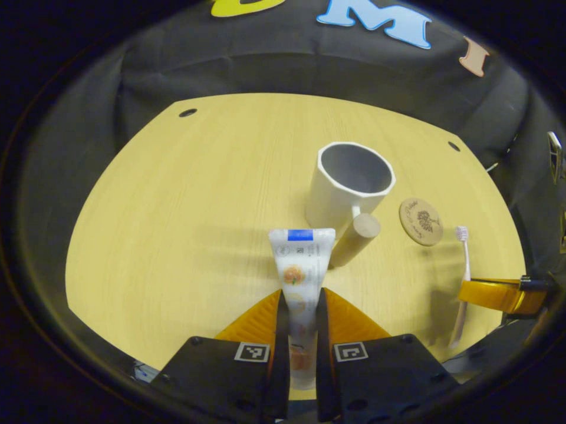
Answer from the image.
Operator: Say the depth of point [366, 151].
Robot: roughly 19.7 cm
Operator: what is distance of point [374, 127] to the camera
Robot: roughly 42.6 cm
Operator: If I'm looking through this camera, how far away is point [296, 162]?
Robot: roughly 32.6 cm
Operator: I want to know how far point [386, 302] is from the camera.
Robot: roughly 19.3 cm
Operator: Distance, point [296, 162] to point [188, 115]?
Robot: roughly 41.6 cm
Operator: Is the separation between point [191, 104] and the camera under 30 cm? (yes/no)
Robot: no
